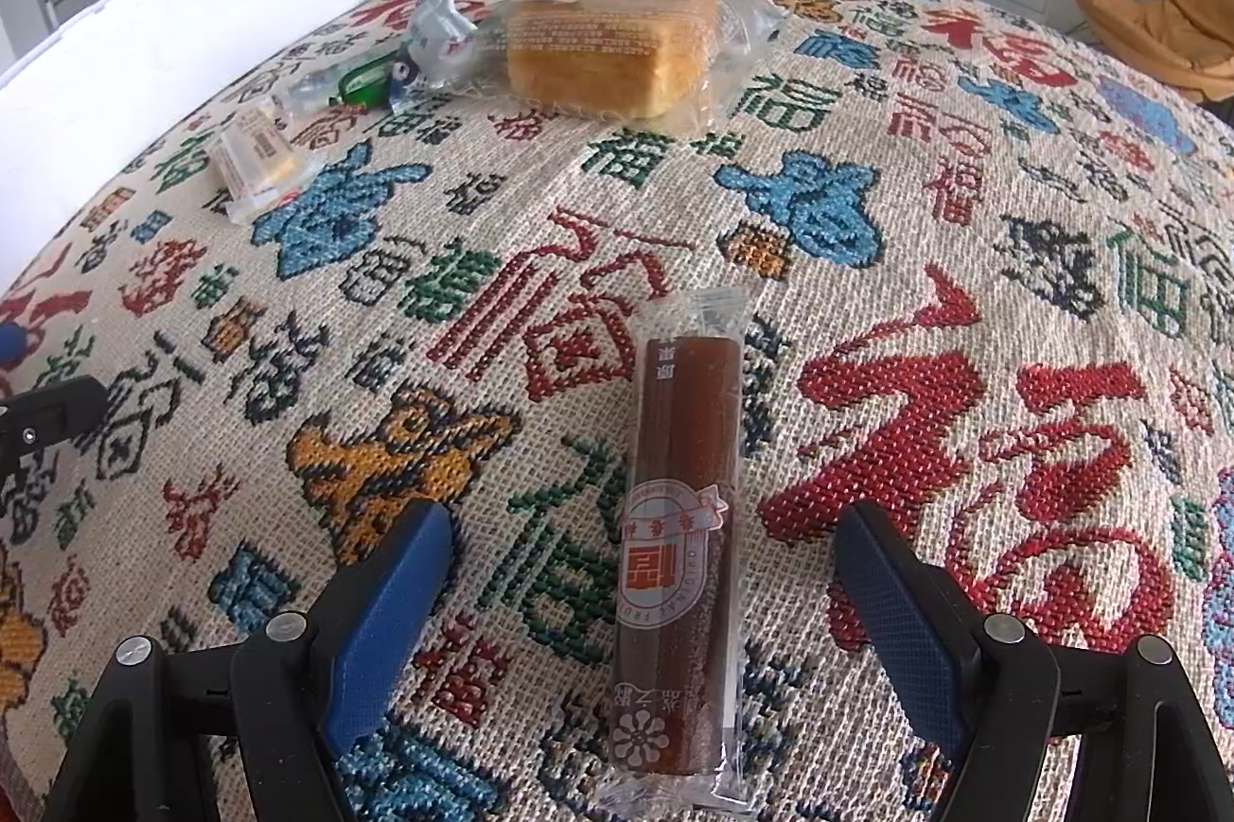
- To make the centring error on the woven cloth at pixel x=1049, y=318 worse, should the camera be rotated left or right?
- Left.
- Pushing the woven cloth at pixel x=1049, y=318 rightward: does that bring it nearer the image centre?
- No.
